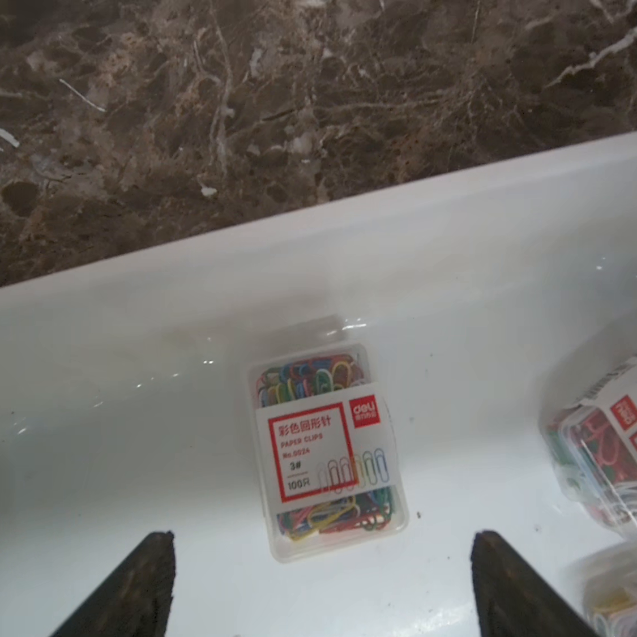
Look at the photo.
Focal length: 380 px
Suppose a robot must pull the large shallow white plastic tray @ (20, 426), not push it, so it ends up further off-centre in the image. Which side of the large shallow white plastic tray @ (20, 426) should the gripper hold, left or right?
Left.
Which half of the photo would you search to find the part of the large shallow white plastic tray @ (20, 426), left or right?
Left.
